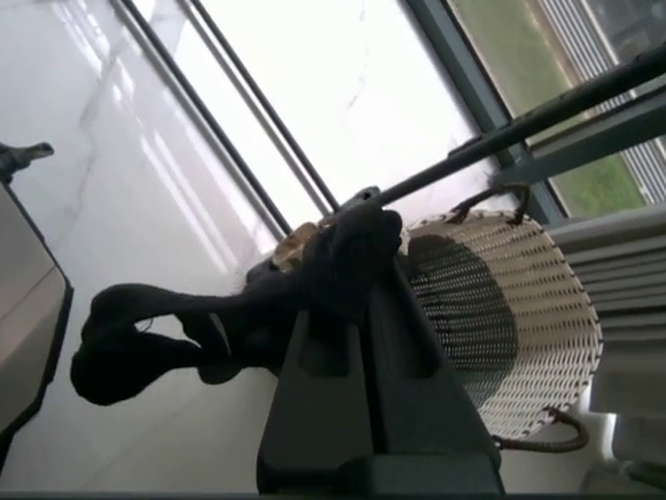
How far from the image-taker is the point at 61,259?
2.516 ft

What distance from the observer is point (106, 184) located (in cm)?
82.8

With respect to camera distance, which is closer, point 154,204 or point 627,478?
point 154,204

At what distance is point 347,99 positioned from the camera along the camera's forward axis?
116.2 cm

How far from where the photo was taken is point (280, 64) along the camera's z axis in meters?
1.08

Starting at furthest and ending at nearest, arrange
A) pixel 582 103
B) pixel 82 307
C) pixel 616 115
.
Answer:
pixel 616 115
pixel 82 307
pixel 582 103

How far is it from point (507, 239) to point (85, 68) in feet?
2.78

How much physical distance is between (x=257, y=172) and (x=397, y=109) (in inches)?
18.68

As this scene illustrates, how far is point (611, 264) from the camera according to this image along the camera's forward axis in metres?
1.09

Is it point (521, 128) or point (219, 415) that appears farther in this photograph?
point (219, 415)

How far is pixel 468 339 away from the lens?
950 millimetres

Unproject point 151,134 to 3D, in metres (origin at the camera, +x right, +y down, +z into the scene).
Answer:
(-0.365, -0.234, 0.890)

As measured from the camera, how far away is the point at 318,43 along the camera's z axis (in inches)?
45.20

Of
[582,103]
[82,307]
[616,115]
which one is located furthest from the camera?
[616,115]

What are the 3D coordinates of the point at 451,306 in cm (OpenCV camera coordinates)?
(24.9, 11.9, 95.9)

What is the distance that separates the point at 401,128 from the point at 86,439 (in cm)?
102.1

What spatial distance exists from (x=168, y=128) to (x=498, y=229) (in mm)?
667

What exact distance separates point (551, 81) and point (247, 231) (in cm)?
93.9

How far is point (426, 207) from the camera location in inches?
48.42

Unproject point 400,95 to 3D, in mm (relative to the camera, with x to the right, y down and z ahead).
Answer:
(186, -429, 1258)

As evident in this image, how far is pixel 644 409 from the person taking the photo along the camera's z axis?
4.073 ft

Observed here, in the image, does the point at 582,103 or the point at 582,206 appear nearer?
the point at 582,103

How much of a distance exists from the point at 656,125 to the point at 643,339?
1.645ft
